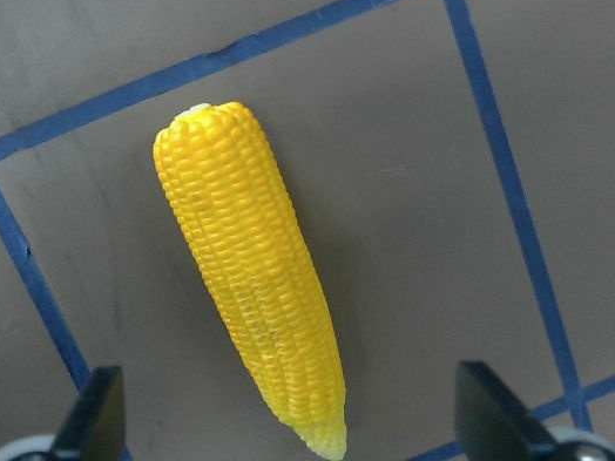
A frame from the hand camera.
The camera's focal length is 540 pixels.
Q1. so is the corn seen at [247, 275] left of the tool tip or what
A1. yep

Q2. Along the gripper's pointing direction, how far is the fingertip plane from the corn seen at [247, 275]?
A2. approx. 68 mm

